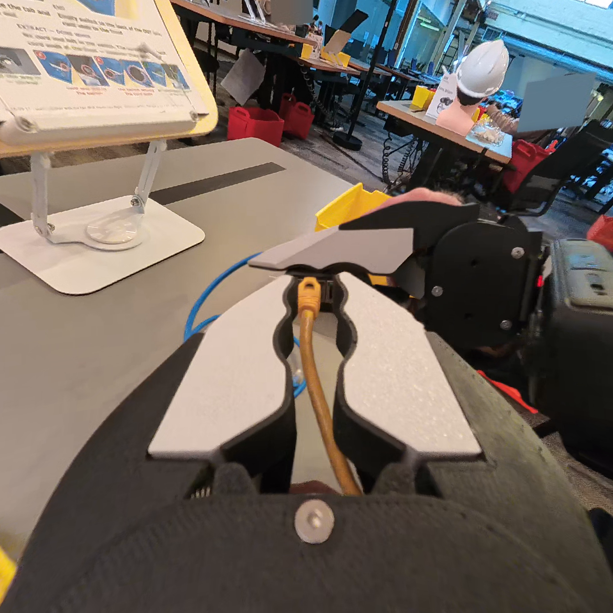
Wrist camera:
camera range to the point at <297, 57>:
265.5 cm
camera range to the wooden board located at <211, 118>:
45.8 cm
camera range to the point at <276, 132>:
284.1 cm
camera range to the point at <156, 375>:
8.1 cm
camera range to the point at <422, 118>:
168.7 cm
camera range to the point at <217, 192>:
65.6 cm
